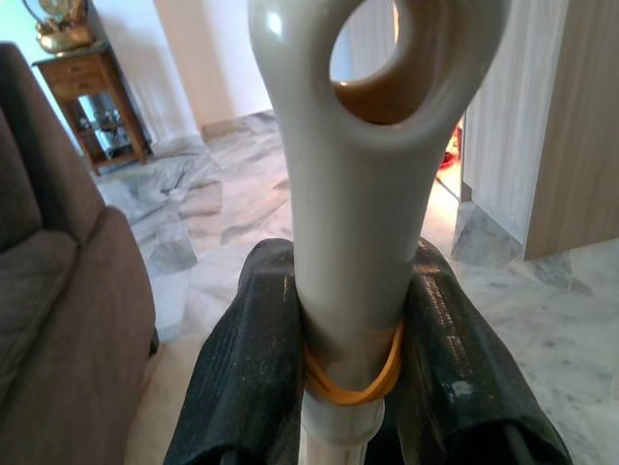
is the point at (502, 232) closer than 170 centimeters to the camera yes
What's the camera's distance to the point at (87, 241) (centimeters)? 83.4 centimeters
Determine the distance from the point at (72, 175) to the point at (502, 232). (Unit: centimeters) 125.1 centimeters
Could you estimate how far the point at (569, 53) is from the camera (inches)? 33.9 inches
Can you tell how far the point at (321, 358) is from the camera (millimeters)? 74 millimeters
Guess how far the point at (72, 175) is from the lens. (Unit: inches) 33.3 inches
